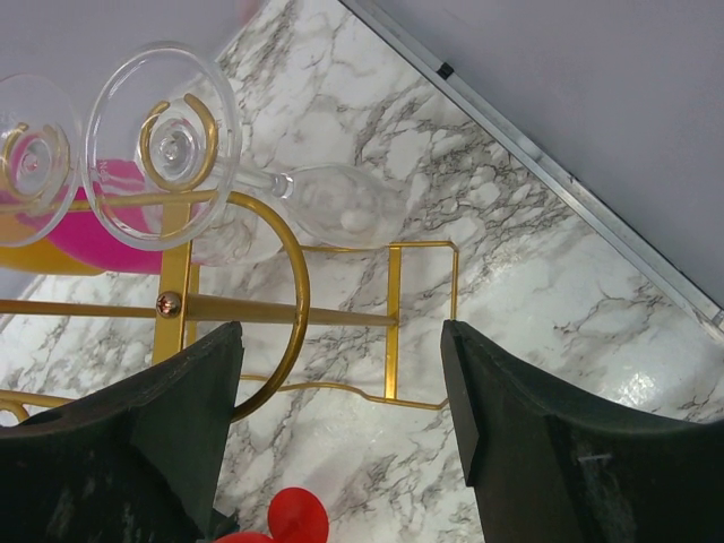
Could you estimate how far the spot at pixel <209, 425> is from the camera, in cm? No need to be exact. 11
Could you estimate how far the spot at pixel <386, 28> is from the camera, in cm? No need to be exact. 49
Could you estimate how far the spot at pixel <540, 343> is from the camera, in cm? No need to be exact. 42
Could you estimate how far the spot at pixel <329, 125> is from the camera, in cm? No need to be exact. 51
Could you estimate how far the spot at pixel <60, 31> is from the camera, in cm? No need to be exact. 43
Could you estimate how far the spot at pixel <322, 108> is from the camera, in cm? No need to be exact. 51
